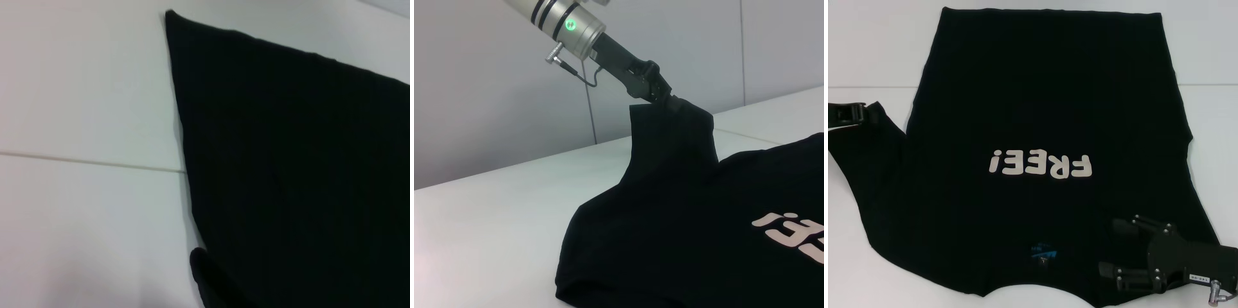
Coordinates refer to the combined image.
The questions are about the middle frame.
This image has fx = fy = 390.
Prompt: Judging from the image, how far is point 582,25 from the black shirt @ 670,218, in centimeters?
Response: 30.5cm

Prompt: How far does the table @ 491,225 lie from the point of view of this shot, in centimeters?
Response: 50.4cm

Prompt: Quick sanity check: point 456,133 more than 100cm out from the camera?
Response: nope

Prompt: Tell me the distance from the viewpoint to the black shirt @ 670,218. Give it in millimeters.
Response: 435mm

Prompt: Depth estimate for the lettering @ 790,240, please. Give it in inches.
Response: 14.3in

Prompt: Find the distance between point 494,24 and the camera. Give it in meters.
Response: 0.748m

